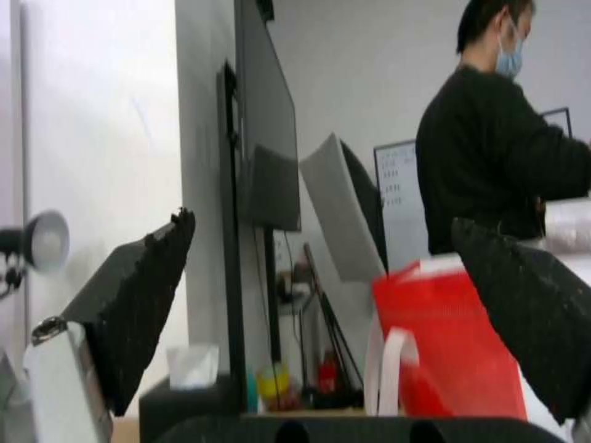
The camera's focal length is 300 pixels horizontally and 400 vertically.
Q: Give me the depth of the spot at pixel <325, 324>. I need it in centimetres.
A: 307.0
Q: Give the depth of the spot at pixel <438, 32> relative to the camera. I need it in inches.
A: 123.6
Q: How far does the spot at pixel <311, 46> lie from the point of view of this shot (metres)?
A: 3.339
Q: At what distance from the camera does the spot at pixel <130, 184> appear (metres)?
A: 0.911
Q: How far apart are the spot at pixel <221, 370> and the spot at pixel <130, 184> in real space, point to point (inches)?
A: 21.5
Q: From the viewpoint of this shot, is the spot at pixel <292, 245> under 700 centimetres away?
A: yes
